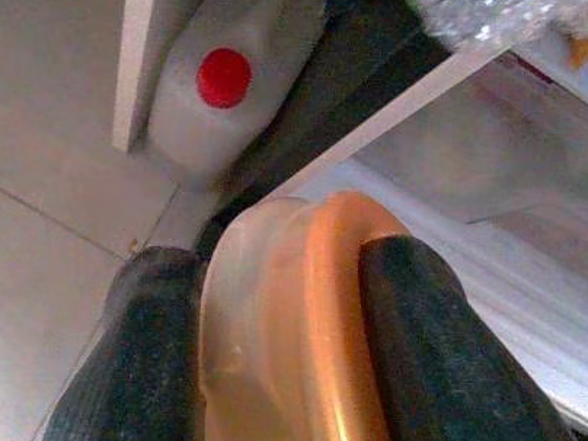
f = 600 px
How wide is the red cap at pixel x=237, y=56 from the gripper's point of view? 4.0 centimetres
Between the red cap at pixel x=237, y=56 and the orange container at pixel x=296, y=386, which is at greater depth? the red cap
